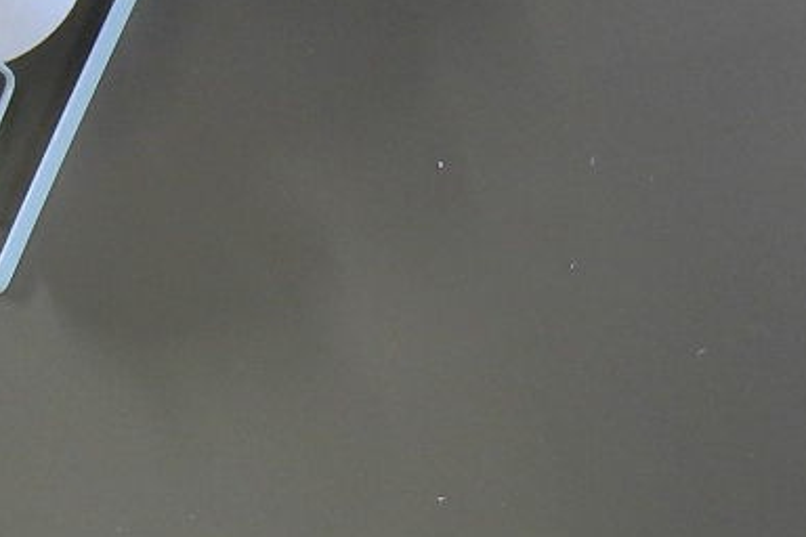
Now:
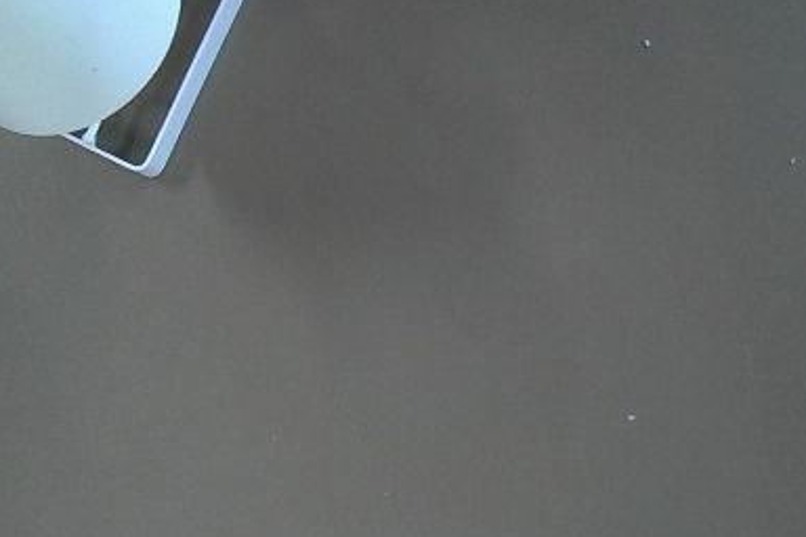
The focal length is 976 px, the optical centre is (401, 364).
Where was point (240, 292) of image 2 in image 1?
[83, 398]
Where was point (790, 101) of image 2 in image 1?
[568, 213]
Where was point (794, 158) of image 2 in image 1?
[574, 263]
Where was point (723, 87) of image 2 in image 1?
[509, 201]
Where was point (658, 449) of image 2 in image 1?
[465, 528]
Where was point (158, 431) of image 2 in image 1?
[12, 528]
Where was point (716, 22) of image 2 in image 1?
[501, 143]
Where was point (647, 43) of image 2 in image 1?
[441, 163]
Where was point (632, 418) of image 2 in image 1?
[442, 501]
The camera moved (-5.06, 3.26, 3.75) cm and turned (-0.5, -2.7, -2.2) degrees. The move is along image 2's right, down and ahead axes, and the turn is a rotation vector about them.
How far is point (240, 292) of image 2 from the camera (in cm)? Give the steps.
In image 1: (83, 398)
Lens distortion: small
Corrected for the turn = (83, 398) rotated by (0.5, 2.7, 2.2) degrees = (132, 378)
Disparity in x = 132 − 240 = -108 px
Pixels from centre = 132 − 401 = -269 px
Depth = (focal length × move right − pixels from centre × move ahead) / disparity = (976 × (-5.06) − (-269) × 3.75) / (-108) = (-4938.56 − (-1008.75)) / (-108) = -3929.81 / (-108) = 36.4 cm
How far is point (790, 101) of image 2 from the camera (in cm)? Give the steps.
In image 1: (568, 213)
Lens distortion: small
Corrected for the turn = (568, 213) rotated by (0.5, 2.7, 2.2) degrees = (622, 210)
Disparity in x = 622 − 790 = -168 px
Pixels from centre = 622 − 401 = 221 px
Depth = (focal length × move right − pixels from centre × move ahead) / disparity = (976 × (-5.06) − 221 × 3.75) / (-168) = (-4938.56 − 828.75) / (-168) = -5767.31 / (-168) = 34.3 cm
